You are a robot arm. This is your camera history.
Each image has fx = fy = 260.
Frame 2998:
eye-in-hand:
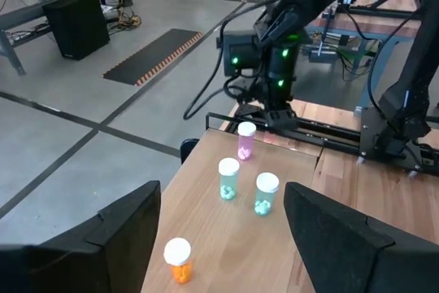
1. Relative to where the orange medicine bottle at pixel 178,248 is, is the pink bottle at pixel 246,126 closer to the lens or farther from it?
farther
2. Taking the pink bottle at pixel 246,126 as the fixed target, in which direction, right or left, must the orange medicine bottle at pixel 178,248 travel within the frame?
right
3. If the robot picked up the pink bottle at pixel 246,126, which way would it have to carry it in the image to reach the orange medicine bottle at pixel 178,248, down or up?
down
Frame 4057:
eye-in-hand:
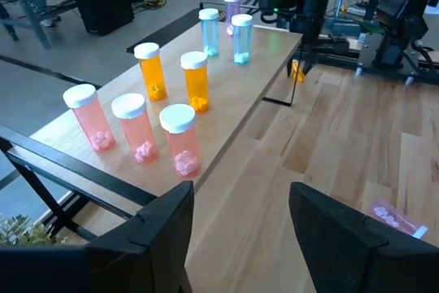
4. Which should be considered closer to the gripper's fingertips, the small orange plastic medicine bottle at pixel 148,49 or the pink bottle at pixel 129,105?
pink bottle
